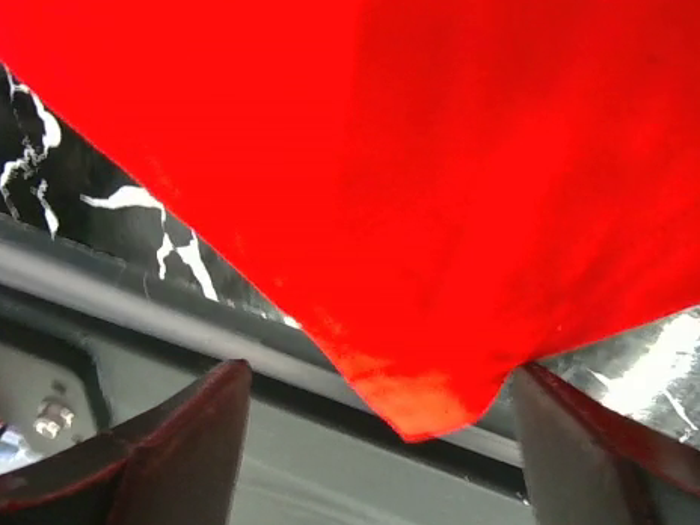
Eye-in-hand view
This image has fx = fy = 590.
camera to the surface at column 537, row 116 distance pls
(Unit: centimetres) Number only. 10.0
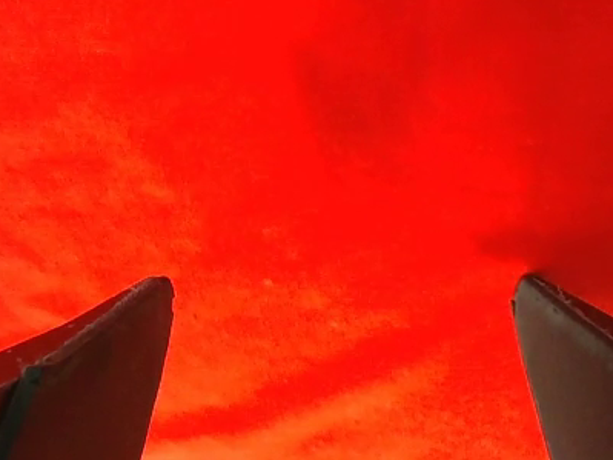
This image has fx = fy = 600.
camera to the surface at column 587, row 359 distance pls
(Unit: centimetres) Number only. 10.2
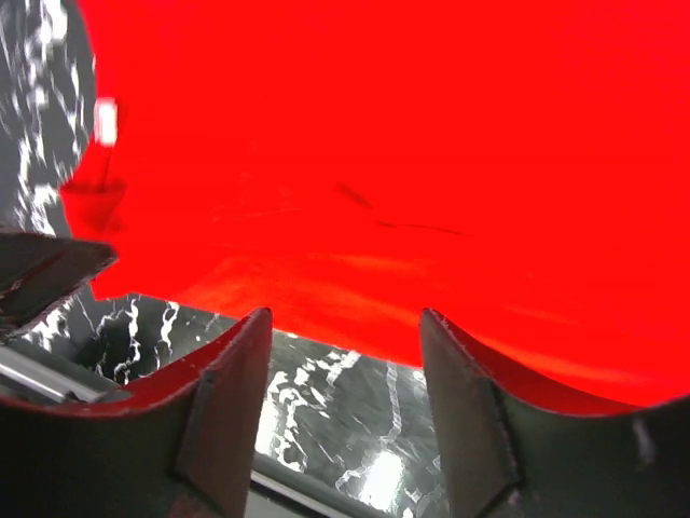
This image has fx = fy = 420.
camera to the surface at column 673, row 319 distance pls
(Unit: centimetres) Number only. 24.9
